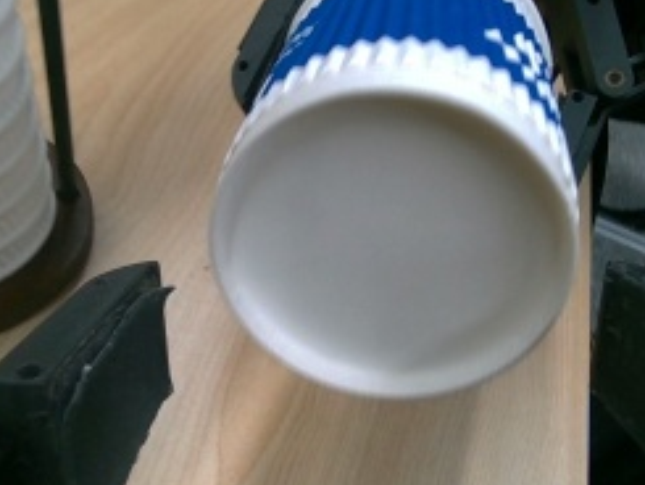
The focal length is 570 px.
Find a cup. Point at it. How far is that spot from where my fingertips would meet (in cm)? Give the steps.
Where the fingertips would meet: pixel (368, 299), depth ≈ 11.4 cm
Cup: pixel (393, 222), depth ≈ 8.3 cm
Forward = object depth - fingertip depth = 8.3 - 11.4 = -3.1 cm
Right of the fingertips ≈ 0.1 cm
Down from the fingertips ≈ -1.3 cm
Straight-line distance = √(forward² + right² + down²) = √((-3.1)² + 0.1² + (-1.3)²) = 3.4 cm
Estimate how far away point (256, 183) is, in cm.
8.2
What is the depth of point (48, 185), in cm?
21.3
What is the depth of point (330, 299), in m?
0.09
